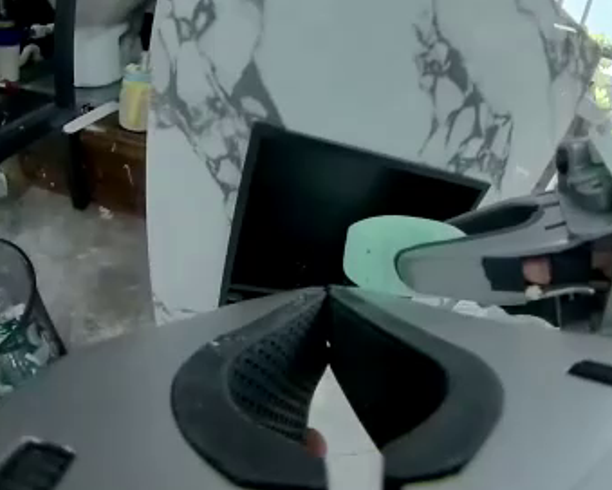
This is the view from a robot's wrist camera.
Question: depth from camera for the spot at pixel (562, 259)
Answer in inches.
Answer: 3.9 inches

Question: I'd like the distance from the camera to the spot at pixel (370, 266). Answer in inches.
Answer: 7.1 inches

Question: distance camera the spot at pixel (264, 44)
Answer in inches.
Answer: 6.3 inches

Question: Report the depth value at the spot at pixel (378, 257). Answer in inches.
Answer: 7.0 inches

Question: What's the range from the camera to the spot at pixel (165, 315)? Answer in inches.
Answer: 15.7 inches

Question: Checking: how far is the spot at pixel (378, 257) from the spot at pixel (165, 315)? Answer in inches.
Answer: 13.8 inches

Question: Range to the spot at pixel (304, 154)? Answer in inches.
Answer: 8.9 inches

Question: Compute the depth of the spot at pixel (540, 268) in camera coordinates. Answer in inches.
Answer: 4.2 inches

